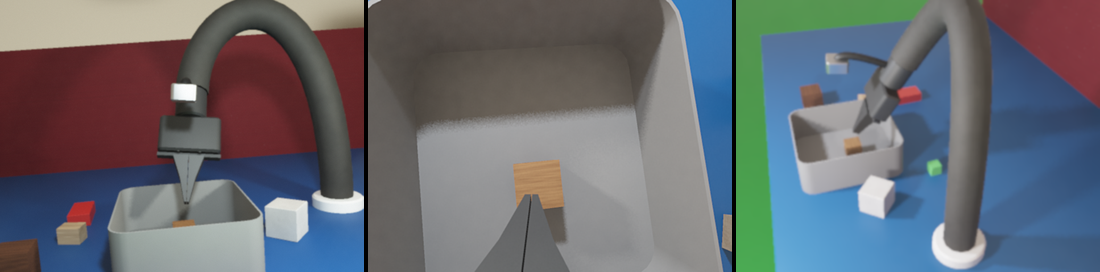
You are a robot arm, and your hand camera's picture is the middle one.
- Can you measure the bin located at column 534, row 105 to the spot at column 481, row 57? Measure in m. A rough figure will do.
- Roughly 0.06 m.
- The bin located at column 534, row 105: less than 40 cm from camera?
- Yes.
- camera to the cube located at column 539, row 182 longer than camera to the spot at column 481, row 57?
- No.
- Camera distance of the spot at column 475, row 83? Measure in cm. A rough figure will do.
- Roughly 21 cm.
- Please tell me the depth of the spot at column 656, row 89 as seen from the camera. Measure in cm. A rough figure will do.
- Roughly 19 cm.
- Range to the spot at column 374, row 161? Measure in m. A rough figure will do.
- Roughly 0.14 m.
